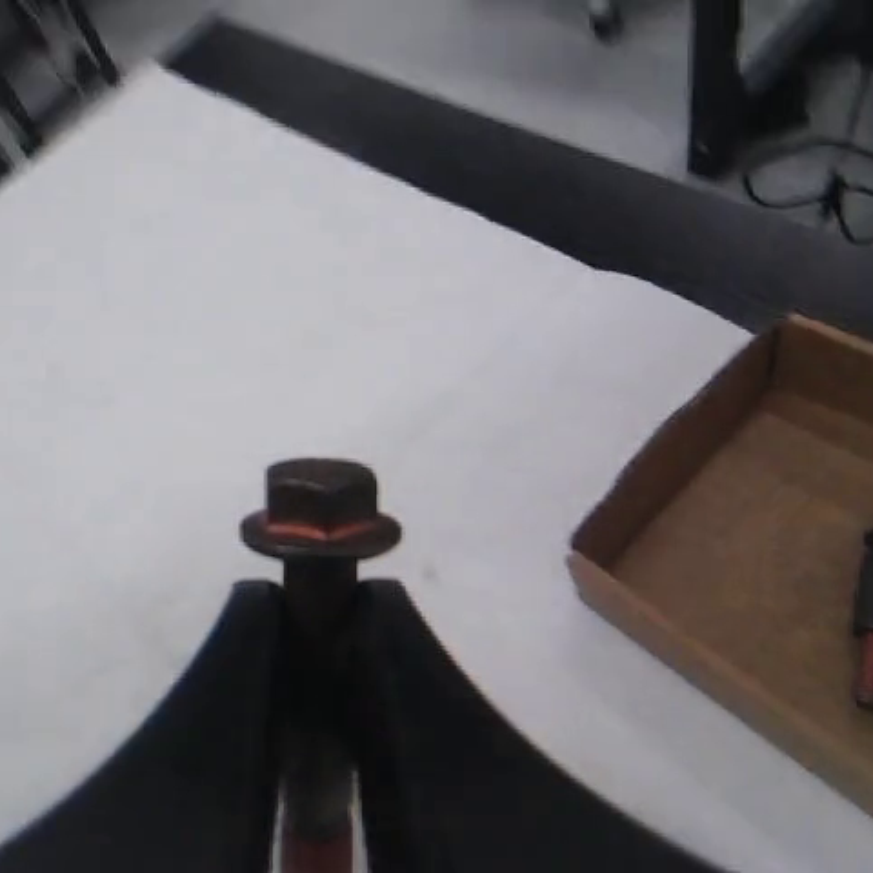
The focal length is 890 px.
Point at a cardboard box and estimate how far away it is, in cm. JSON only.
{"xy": [721, 550], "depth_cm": 36.7}
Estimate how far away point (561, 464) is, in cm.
41.0
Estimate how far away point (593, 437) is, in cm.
41.3
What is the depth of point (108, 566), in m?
0.442
